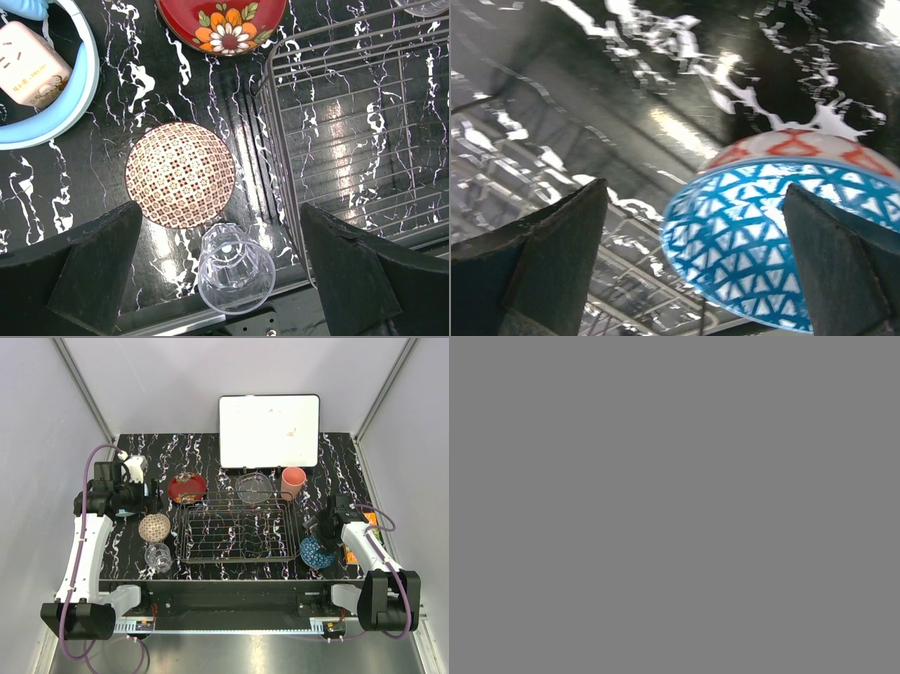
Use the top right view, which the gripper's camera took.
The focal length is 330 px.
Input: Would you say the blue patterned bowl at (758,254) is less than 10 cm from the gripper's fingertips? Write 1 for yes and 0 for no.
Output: 1
